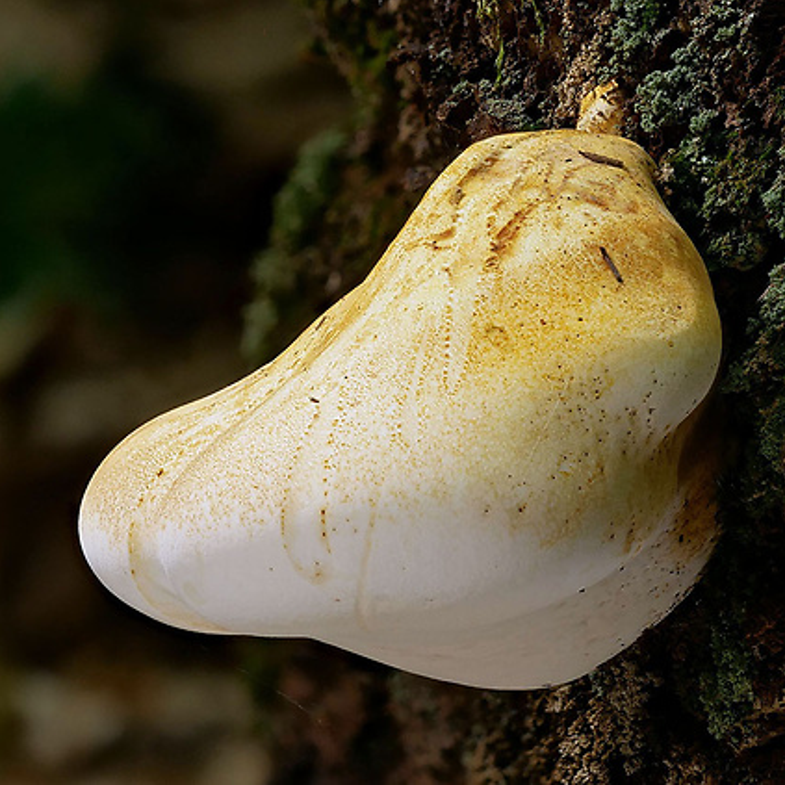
Query: how far away is the white fungus cap from the camera in this shot
In cm, please. Answer in JSON.
Result: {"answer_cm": 17.4}
Query: From the camera, how far is the spot at pixel 386,331 in cm? Answer in JSON.
Result: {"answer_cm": 18.5}
Query: Work out whether the spot at pixel 411,555 or the spot at pixel 730,108 is the more distant one. Answer in JSON.
Result: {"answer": "spot at pixel 730,108"}
Query: What is the distance between the camera and the spot at pixel 771,310 in cm? Answer in JSON.
Result: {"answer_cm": 19.7}
